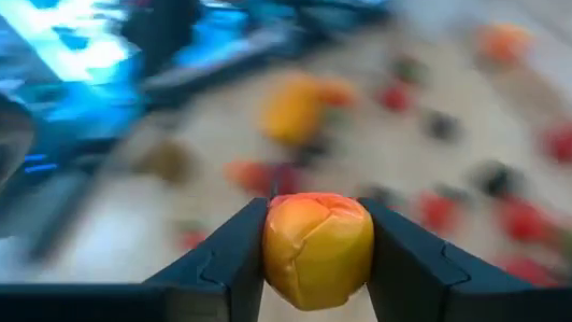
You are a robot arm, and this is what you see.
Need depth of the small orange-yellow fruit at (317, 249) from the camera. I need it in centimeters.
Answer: 7.9 centimeters.
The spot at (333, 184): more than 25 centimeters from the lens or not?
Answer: yes
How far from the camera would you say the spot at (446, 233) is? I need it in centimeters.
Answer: Looks like 23.4 centimeters.
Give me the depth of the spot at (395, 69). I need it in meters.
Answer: Roughly 0.392 meters from the viewpoint.
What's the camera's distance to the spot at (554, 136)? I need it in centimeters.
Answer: Its depth is about 23.8 centimeters.
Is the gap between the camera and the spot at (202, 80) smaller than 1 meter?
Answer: yes
